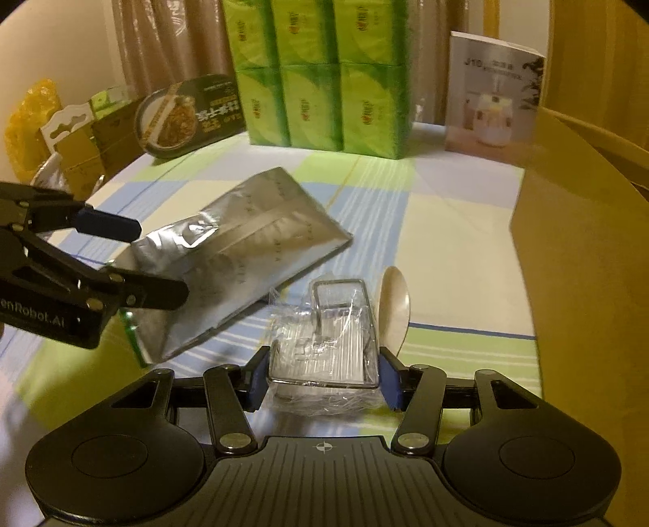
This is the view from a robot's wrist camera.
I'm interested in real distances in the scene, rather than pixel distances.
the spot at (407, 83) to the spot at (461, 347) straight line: 31.0 centimeters
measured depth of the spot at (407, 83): 30.5 centimeters
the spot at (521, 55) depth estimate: 24.7 centimeters
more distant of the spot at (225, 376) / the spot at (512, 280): The spot at (512, 280)
